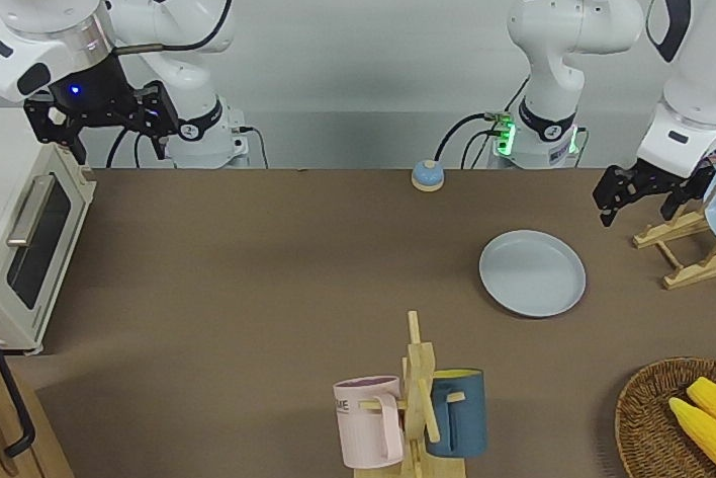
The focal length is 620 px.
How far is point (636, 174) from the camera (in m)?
0.814
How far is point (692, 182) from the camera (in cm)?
86.6
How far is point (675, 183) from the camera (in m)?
0.818
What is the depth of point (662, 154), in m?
0.705
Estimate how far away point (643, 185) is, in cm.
82.2
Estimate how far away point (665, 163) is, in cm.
70.7
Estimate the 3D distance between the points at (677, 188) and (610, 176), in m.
0.096
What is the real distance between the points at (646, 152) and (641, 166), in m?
0.088
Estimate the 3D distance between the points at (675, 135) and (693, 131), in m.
0.021
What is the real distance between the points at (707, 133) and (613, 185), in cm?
13.4
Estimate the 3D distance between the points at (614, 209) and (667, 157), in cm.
15.3
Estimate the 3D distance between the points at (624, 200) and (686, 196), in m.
0.100
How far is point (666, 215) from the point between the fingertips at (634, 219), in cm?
4.5
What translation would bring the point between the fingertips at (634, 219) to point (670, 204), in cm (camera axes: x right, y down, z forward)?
4.4, -2.0, -1.9
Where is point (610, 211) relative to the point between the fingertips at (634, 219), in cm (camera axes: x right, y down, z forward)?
-4.9, -0.8, -3.6
